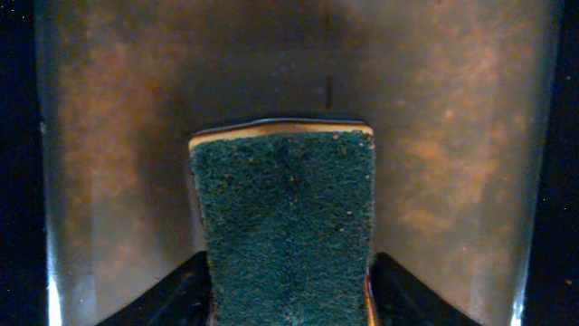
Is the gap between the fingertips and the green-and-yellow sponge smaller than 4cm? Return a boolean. true
